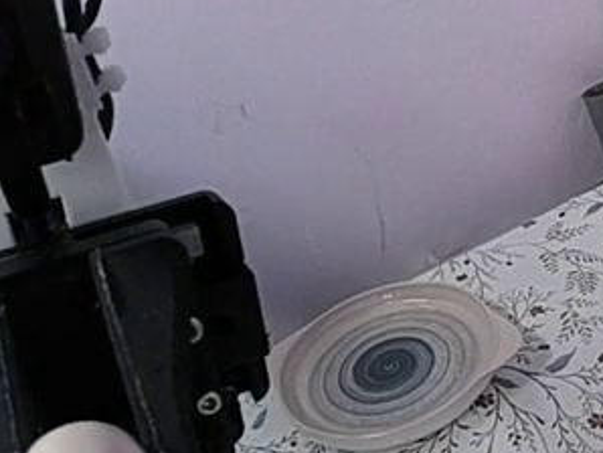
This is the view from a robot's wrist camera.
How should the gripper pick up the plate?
Gently, by a handle or the rim
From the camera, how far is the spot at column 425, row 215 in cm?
approximately 73.2 centimeters
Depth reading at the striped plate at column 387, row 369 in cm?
approximately 55.0 centimeters
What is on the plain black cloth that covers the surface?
The covering isn't plain black; it is white with a leafy floral print, and a plate sits on it.
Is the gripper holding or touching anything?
A pale, rounded object is partly visible at the gripper, but it isn't clear whether it is being held.
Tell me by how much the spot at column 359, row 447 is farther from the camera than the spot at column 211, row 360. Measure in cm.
approximately 30.7 centimeters
